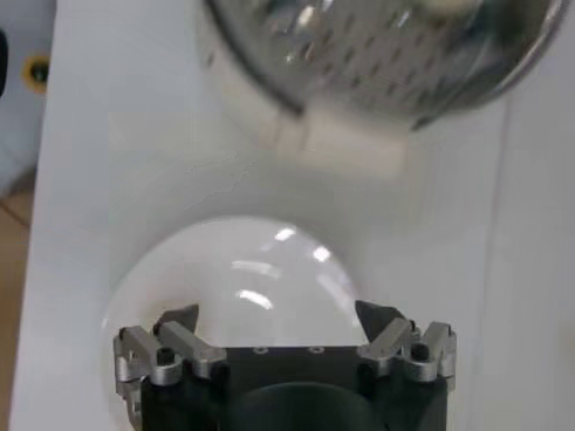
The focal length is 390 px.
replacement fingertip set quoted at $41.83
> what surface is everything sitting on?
a plain white tabletop
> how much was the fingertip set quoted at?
$41.83
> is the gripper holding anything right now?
Nothing is visibly held, the jaws are open over part of a dish.
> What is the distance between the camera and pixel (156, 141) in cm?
43.4cm
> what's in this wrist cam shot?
A blurry top-down view with a black gripper at the bottom, a round white glossy dish in front of it, and a shiny metal piece with holes near the top.
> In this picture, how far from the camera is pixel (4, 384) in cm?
104.4cm
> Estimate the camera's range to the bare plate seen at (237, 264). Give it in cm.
45.4cm
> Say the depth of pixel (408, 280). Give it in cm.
52.7cm
